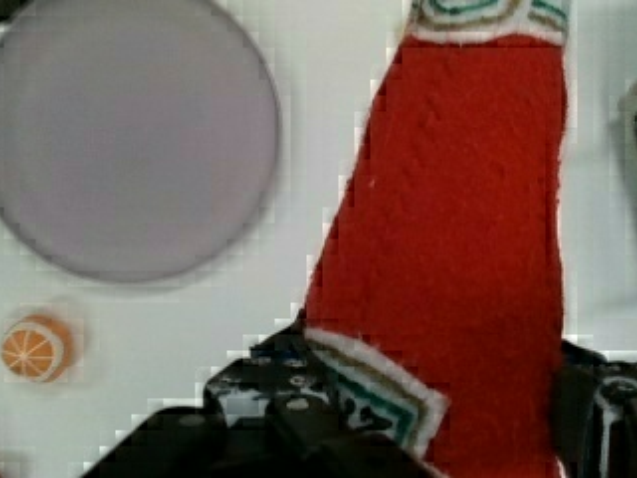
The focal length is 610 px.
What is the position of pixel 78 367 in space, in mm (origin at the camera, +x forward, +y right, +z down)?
(480, -189, 101)

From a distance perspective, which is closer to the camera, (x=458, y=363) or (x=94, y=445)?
(x=458, y=363)

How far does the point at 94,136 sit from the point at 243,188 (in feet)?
0.39

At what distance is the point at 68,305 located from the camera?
47.8 centimetres

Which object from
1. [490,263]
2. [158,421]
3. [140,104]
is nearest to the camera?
[158,421]

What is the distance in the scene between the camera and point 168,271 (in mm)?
481

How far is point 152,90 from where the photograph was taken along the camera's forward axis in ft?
1.50

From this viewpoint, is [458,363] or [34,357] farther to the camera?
[34,357]

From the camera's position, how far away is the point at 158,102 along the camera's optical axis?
0.46 metres

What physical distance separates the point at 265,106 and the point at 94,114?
130mm

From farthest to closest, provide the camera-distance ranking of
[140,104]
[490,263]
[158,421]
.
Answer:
1. [140,104]
2. [490,263]
3. [158,421]

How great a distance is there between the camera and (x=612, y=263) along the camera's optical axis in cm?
49.6

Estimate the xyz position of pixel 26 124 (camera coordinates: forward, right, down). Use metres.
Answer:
(0.459, -0.221, -0.087)

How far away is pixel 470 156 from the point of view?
15.0 cm

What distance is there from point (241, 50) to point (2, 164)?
20.2cm

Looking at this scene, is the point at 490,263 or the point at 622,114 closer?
the point at 490,263

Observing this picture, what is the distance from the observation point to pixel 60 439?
484 mm

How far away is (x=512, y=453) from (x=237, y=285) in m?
0.37

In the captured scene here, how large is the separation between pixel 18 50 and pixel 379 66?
0.891ft

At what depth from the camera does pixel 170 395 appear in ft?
1.60

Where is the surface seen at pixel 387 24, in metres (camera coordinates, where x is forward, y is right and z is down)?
(0.479, 0.053, -0.166)

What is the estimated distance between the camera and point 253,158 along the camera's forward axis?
47.2 cm
